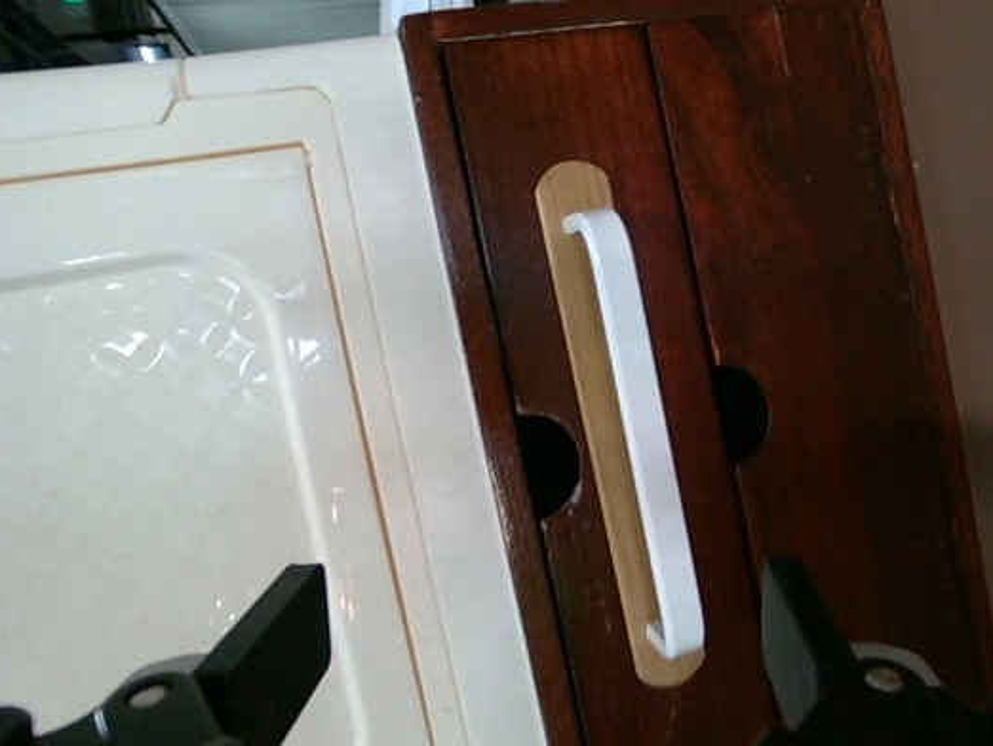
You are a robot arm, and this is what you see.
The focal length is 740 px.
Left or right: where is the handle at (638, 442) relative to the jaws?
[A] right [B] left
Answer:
A
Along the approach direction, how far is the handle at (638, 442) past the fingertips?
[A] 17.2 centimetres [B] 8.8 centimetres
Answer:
B
